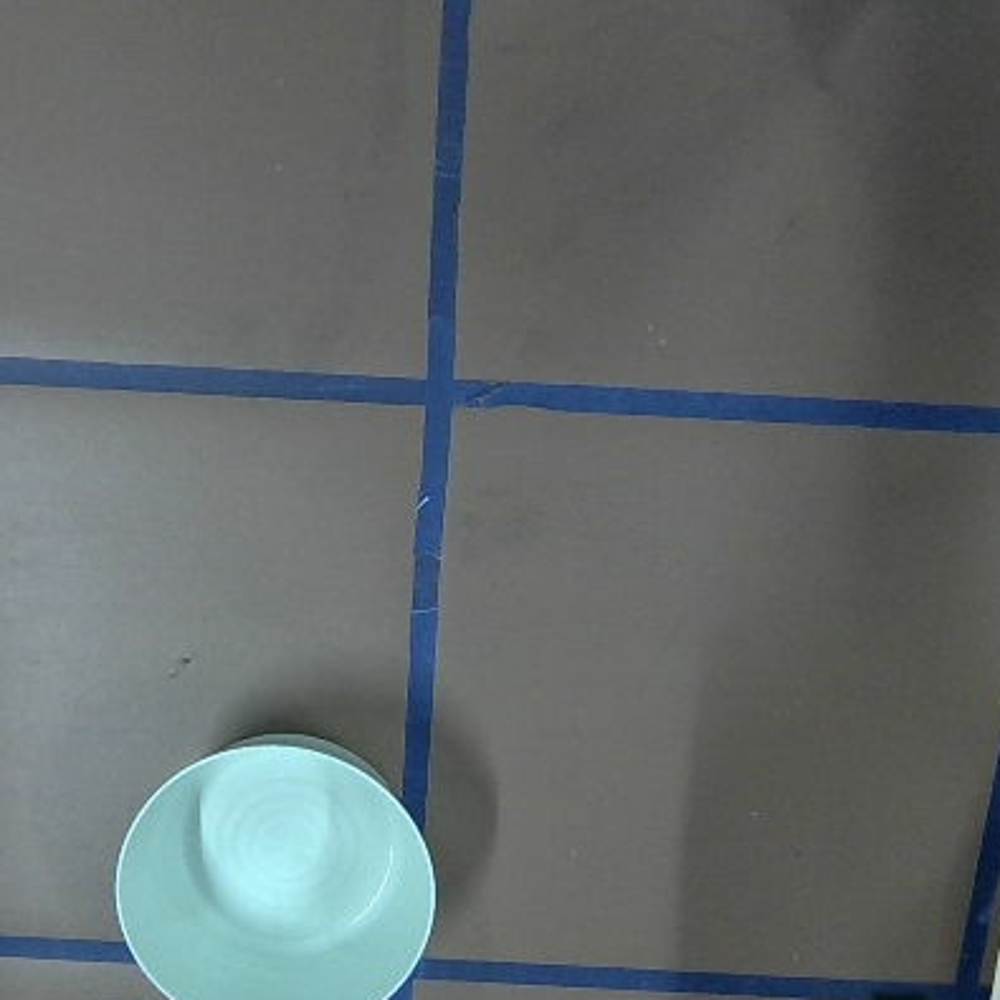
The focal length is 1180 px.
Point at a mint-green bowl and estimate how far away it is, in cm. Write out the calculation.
Position in the image: (272, 887)
Endpoints: (136, 961), (413, 823)
Span in pixels = √((413 - 136)² + (961 - 823)²) = 309 px
Actual span ≈ 11.9 cm
Distance = focal length · actual span / span in pixels = 1180 · 11.9 / 309 = 45.4 cm
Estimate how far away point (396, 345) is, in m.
0.442
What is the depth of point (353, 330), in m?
0.441
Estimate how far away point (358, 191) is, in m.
0.428
